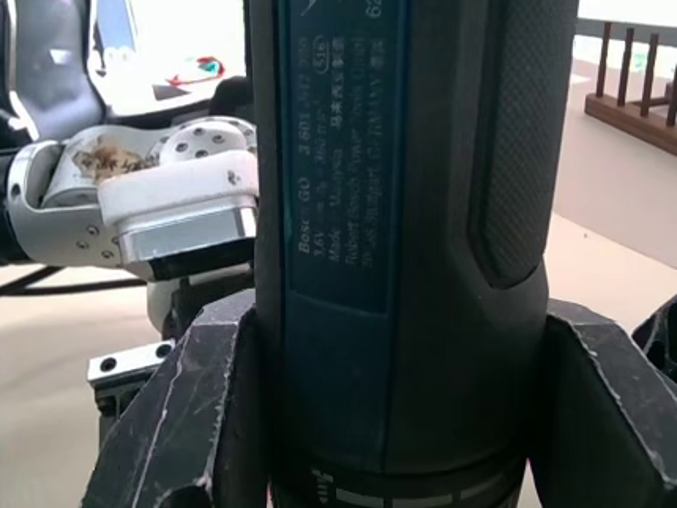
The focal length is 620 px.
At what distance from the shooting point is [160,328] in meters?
0.214

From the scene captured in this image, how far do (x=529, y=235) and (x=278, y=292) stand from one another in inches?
1.14

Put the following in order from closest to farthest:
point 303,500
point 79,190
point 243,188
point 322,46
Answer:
point 322,46 → point 303,500 → point 243,188 → point 79,190

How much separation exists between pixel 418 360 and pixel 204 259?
0.137 meters

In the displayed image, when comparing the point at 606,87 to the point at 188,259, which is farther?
the point at 606,87

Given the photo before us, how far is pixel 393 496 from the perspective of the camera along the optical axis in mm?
76

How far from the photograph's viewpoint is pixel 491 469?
0.256 ft

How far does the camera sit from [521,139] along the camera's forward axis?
6.3cm

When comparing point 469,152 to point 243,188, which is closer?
point 469,152

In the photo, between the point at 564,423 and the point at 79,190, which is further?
the point at 79,190

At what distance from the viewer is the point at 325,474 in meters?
0.078

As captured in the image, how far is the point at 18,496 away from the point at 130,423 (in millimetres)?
247

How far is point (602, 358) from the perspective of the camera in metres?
0.071

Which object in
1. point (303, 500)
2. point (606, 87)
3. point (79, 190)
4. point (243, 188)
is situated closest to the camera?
point (303, 500)

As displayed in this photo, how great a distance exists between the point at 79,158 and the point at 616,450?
26.4cm

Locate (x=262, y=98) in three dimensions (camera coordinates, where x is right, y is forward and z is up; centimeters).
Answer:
(-0.8, 6.7, 1.7)

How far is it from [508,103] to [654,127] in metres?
0.591

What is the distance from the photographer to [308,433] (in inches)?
3.03

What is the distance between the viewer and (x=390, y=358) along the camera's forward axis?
0.068 m

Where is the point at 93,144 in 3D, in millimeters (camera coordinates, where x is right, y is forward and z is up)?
(-108, 276, 49)

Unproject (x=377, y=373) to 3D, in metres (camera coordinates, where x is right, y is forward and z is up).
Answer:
(0.004, 0.070, -0.013)

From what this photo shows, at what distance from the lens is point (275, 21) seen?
0.207 ft
